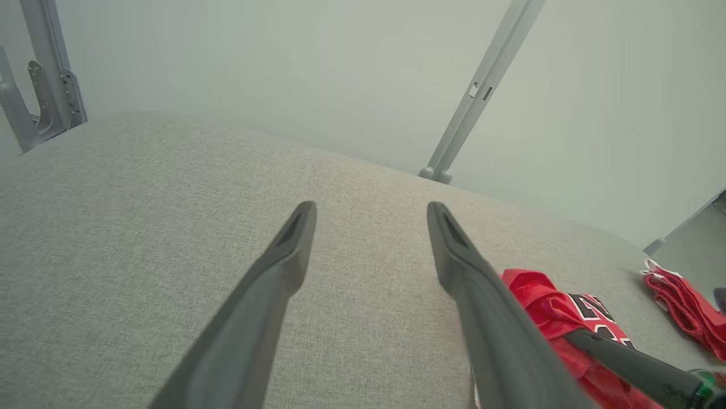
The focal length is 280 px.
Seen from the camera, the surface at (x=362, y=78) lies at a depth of 58.4 cm.
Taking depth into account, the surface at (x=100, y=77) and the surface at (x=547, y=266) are 94.1 cm apart.
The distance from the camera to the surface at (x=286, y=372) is 19.2 cm.
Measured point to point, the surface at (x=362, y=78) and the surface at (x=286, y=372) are 54.6 cm apart.
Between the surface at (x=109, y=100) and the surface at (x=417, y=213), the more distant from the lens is the surface at (x=109, y=100).
